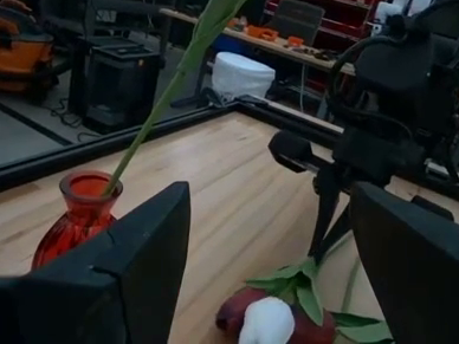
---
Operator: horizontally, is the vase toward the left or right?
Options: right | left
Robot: left
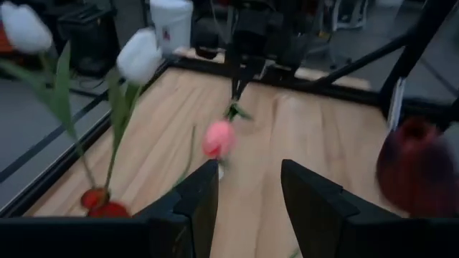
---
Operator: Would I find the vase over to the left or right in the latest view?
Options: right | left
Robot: right
